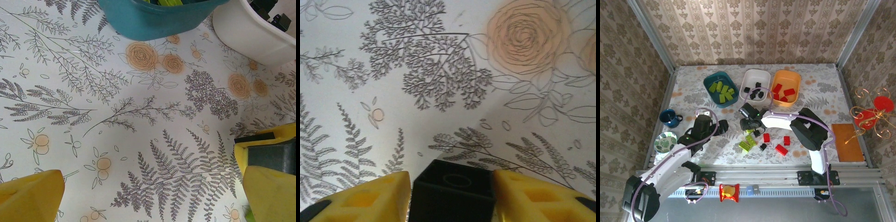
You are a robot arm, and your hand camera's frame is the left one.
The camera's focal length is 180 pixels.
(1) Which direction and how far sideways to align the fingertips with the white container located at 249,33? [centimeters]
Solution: 13.0 cm to the right
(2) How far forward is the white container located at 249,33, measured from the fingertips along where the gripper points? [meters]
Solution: Roughly 0.190 m
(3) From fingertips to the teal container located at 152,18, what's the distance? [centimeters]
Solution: Roughly 14.4 cm
